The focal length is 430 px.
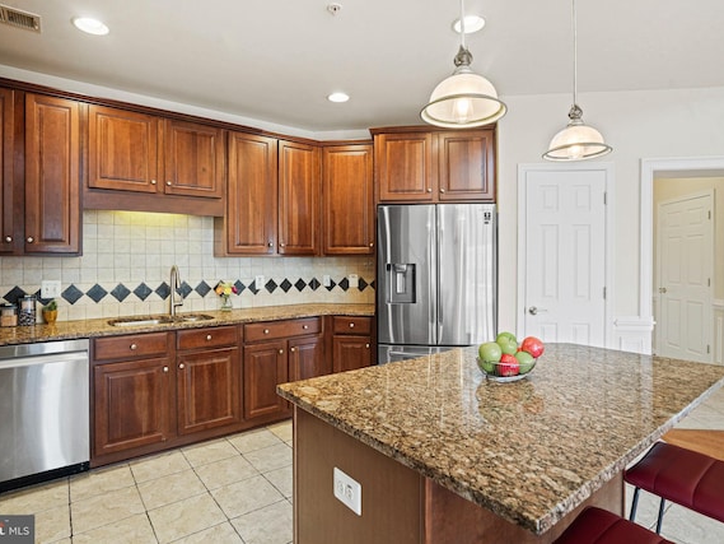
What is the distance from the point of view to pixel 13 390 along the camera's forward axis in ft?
7.80

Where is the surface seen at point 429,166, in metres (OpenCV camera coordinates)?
(0.56, -0.88, 3.61)

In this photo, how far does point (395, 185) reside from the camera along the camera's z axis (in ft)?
12.0

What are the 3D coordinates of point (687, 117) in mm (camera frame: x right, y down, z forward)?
(2448, -1159, 3289)

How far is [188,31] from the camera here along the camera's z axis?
7.90ft

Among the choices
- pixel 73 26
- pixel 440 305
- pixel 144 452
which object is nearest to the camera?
pixel 73 26

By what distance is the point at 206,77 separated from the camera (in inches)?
118

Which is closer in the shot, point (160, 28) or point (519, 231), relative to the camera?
point (160, 28)

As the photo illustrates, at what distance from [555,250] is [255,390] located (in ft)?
8.50

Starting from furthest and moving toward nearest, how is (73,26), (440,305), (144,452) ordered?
(440,305) > (144,452) > (73,26)

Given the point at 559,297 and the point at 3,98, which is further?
the point at 559,297

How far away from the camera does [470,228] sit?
3.43m

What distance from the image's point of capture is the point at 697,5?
88.2 inches

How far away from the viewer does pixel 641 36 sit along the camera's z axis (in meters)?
2.52

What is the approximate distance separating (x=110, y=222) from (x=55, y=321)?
31.7 inches

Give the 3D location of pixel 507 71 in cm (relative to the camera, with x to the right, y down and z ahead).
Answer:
(100, -137, 298)

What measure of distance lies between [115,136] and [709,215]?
593 cm

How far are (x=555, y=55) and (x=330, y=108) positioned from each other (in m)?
1.78

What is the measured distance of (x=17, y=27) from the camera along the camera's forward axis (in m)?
2.33

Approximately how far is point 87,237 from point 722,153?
4.75 meters

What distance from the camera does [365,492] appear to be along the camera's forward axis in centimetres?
121

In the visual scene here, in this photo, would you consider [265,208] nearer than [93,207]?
No

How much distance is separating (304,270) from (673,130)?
3291 mm
